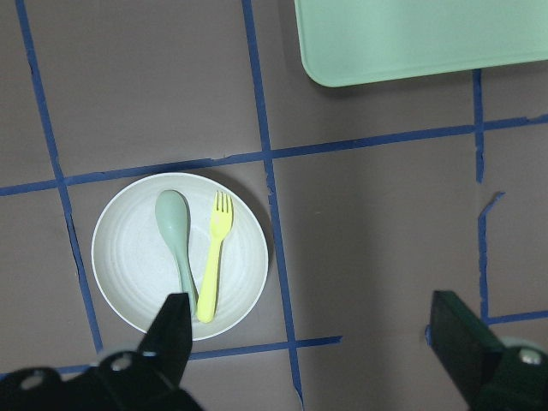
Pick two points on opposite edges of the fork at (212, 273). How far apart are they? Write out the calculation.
Actual size ≈ 15.4 cm
Opposite edges: (204, 322), (226, 194)
Size in pixels = √((226 - 204)² + (322 - 194)²) = 130 px
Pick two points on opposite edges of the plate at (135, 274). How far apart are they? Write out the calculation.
Actual size ≈ 19.5 cm
Opposite edges: (93, 240), (267, 269)
Size in pixels = √((267 - 93)² + (269 - 240)²) = 176 px
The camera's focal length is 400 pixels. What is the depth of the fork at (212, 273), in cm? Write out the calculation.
Depth = focal length × actual size / size in pixels = 400 × 15.4 / 130 = 47.4 cm
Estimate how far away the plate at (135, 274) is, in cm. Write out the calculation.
Depth = focal length × actual size / size in pixels = 400 × 19.5 / 176 = 44.3 cm
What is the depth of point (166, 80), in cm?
43.2
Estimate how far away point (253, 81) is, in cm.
43.2
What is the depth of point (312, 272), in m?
0.477
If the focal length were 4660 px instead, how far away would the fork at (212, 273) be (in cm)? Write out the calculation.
Depth = focal length × actual size / size in pixels = 4660 × 15.4 / 130 = 552.0 cm
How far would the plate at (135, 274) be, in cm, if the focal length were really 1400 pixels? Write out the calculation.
Depth = focal length × actual size / size in pixels = 1400 × 19.5 / 176 = 155.1 cm
